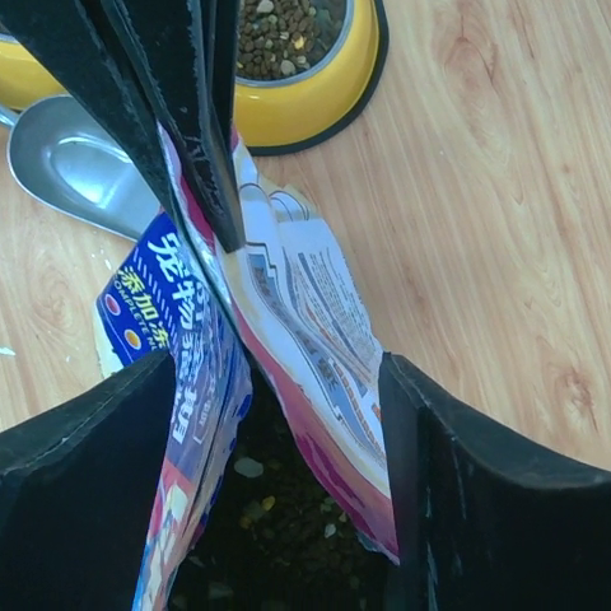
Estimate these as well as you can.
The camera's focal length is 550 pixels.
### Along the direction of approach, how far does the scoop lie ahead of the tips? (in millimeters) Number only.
265

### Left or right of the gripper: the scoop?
left

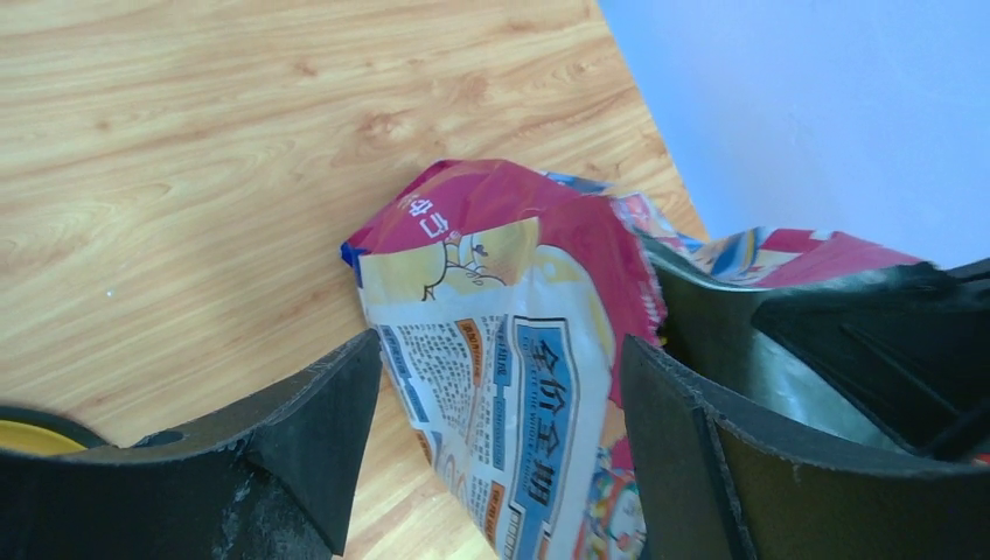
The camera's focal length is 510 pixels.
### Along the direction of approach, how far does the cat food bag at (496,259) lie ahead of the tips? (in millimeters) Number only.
73

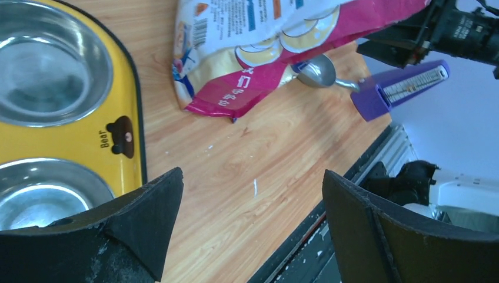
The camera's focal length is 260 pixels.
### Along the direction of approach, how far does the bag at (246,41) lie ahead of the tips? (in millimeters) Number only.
177

